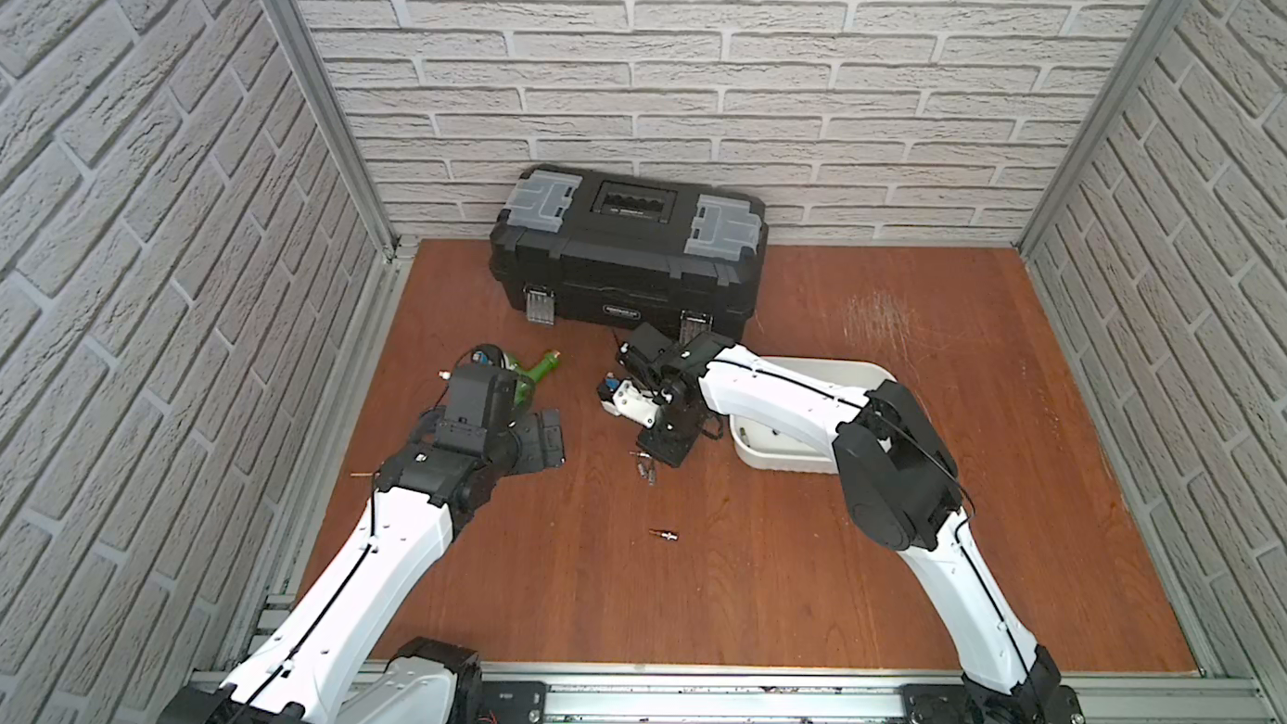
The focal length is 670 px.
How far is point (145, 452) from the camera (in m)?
0.70
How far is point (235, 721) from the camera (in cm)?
41.2
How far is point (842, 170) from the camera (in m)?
1.14
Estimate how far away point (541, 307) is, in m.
1.08
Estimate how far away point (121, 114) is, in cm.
65.6
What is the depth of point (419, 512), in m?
0.54
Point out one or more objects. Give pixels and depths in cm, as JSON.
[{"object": "black plastic toolbox", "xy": [597, 247], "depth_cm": 98.5}]
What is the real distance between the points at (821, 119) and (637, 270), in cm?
38.6
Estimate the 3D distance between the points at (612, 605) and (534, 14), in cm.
79.2
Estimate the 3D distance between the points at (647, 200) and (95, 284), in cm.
66.7
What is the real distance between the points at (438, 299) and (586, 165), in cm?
34.4
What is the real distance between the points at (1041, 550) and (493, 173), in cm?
100.1
